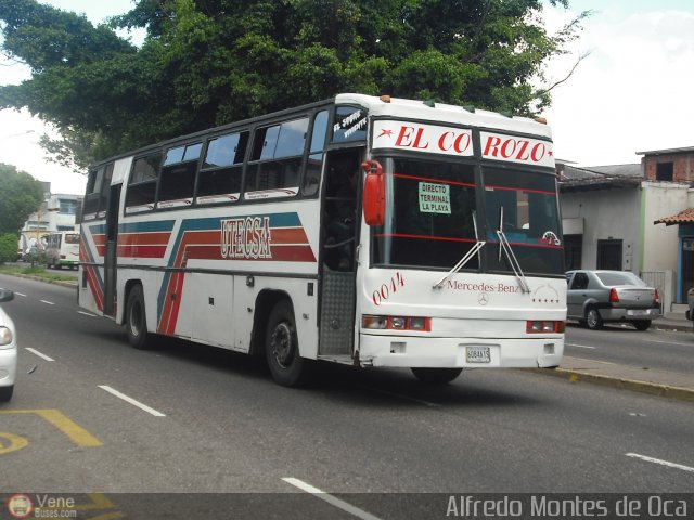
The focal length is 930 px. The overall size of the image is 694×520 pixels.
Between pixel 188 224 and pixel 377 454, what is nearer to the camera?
pixel 377 454

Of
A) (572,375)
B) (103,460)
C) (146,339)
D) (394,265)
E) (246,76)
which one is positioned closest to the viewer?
(103,460)

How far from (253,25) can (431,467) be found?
1714cm

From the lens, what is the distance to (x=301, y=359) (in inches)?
436

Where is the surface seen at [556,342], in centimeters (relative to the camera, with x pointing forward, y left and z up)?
(1073, -243, -96)

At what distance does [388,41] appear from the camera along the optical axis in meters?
23.4

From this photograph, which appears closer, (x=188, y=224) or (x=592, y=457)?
(x=592, y=457)

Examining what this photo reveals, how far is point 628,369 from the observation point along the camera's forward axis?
13.8 m

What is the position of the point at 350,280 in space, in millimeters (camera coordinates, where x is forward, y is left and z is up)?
(10703, -44, -232)

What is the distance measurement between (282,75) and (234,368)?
1056 cm

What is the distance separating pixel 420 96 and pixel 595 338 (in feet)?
23.4

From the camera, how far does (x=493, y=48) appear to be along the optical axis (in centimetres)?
2525

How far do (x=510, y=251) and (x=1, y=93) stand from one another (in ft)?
59.8

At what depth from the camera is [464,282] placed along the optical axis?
10117mm

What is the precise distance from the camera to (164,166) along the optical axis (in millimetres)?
15438

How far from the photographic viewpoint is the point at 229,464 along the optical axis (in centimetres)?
720

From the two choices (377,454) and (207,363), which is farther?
(207,363)

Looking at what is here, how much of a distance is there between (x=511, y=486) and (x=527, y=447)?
1.57 meters

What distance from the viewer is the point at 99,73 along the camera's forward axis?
24172 mm

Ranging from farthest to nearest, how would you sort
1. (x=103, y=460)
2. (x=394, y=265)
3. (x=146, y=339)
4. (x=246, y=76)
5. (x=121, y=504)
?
(x=246, y=76), (x=146, y=339), (x=394, y=265), (x=103, y=460), (x=121, y=504)

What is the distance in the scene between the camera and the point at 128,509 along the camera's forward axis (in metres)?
5.91

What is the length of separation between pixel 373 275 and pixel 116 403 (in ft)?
10.1

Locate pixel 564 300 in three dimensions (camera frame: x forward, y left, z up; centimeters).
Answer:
(1086, -255, -48)
